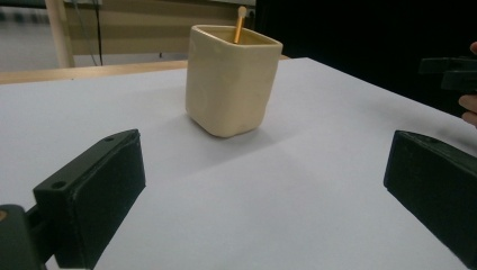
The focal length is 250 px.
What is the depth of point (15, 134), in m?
0.238
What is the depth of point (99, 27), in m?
1.362
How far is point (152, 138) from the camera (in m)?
0.272
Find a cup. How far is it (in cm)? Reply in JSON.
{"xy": [231, 68], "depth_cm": 24.0}
